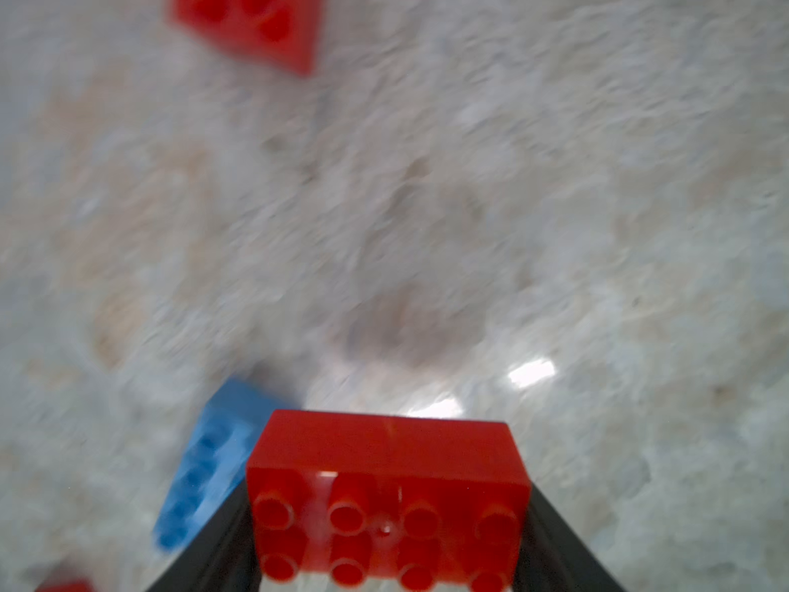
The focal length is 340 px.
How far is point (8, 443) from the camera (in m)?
0.145
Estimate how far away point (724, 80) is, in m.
0.096
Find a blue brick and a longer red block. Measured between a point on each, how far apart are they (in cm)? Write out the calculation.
Blue brick: at (218, 461), depth ≈ 11.7 cm
Longer red block: at (425, 527), depth ≈ 6.4 cm
Offset in the image plane ≈ 6.8 cm
Depth offset = 11.7 - 6.4 = 5.3 cm
Distance = √(offset in the image plane² + depth offset²) = √(6.8² + 5.3²) = 8.6 cm
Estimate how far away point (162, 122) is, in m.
0.106
